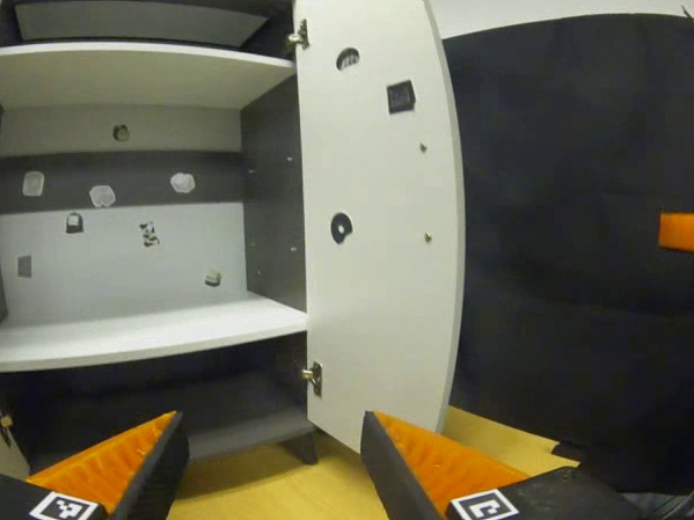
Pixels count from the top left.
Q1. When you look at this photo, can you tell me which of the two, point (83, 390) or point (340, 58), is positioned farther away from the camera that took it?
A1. point (83, 390)

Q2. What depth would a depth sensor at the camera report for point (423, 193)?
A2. around 35.5 centimetres

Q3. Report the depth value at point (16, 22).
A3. around 30.1 centimetres

